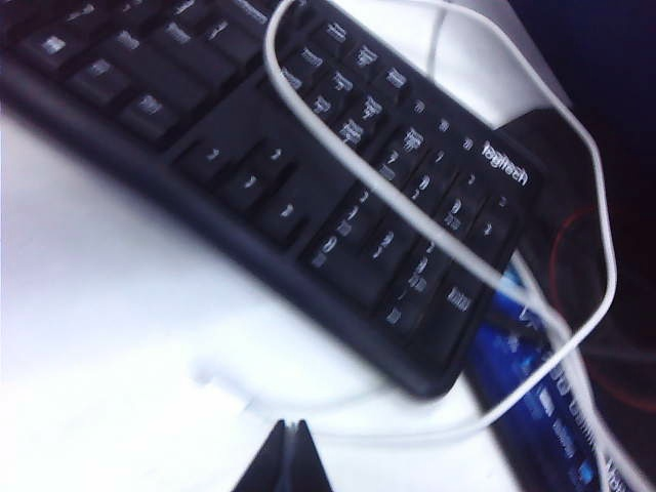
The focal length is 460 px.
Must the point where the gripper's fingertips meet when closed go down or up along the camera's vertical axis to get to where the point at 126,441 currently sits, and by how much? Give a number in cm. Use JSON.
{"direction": "down", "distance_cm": 3.6}

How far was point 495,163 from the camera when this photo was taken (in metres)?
0.235

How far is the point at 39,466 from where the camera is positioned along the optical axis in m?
0.164

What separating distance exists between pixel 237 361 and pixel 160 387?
0.102 ft

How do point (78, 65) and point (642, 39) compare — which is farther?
point (642, 39)

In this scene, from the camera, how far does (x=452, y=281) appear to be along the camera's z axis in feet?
0.650

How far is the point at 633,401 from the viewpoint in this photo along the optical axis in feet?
0.781

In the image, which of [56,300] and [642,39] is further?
[642,39]

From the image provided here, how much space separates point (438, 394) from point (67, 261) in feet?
0.526

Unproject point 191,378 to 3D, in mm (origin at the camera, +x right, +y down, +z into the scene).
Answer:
(-58, 54, 189)

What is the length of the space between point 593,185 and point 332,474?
222 mm

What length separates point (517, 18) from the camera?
0.339m

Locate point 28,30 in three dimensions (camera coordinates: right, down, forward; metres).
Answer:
(-0.120, -0.084, 0.183)

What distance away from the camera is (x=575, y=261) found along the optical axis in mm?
253

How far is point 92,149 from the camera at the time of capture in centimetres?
18.3

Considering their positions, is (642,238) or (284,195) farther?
(642,238)

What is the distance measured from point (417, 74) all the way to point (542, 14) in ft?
0.529

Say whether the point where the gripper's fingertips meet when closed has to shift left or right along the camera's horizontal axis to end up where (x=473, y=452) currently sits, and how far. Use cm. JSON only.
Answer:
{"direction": "right", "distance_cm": 7.2}

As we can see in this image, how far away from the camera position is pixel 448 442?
21.0cm

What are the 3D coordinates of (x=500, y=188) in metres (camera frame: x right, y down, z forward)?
(0.082, -0.028, 0.230)

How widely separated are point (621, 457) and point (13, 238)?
11.35 inches

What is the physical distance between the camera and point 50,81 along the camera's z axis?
18.1 cm

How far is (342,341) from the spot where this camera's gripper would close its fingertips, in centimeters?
9.5

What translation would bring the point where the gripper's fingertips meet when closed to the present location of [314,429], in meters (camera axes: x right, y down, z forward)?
(0.001, 0.040, 0.099)

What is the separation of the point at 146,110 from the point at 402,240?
0.379 feet
